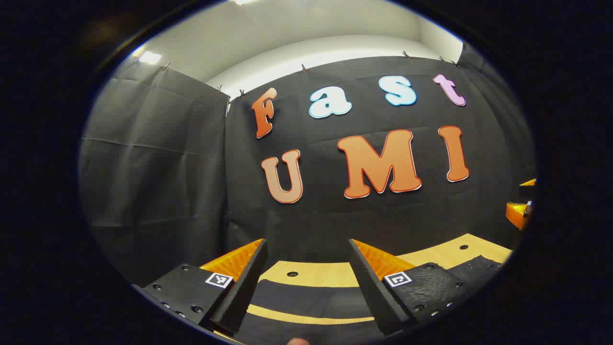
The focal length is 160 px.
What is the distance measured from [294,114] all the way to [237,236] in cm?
96.4

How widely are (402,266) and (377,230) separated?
2.212 feet

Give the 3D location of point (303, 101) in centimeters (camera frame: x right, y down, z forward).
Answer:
(-1.7, -50.9, 81.9)

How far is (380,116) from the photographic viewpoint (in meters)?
0.65

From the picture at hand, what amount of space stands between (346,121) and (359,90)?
0.24 metres

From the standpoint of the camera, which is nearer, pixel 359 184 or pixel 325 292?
pixel 325 292

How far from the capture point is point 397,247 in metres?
0.61

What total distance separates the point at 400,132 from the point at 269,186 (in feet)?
2.58

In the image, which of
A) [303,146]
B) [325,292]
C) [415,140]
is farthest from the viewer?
[303,146]

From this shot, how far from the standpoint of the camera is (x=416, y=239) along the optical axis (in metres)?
0.58

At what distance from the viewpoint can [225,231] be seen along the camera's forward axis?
2.804 feet

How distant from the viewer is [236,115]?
38.47 inches

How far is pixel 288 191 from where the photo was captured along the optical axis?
2.739 ft

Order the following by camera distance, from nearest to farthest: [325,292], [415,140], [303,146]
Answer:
1. [325,292]
2. [415,140]
3. [303,146]

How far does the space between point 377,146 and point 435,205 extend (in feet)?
1.50

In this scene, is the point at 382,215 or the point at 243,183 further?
the point at 243,183

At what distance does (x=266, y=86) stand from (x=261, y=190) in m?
0.88

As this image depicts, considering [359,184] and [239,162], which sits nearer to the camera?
[359,184]

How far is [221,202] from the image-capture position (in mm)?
891

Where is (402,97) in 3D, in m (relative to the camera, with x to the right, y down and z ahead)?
(0.516, -0.485, 0.597)

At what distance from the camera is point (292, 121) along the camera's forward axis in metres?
0.84

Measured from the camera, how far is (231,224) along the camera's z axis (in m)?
0.92

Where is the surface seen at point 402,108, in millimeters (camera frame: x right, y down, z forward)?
(496, -401, 601)
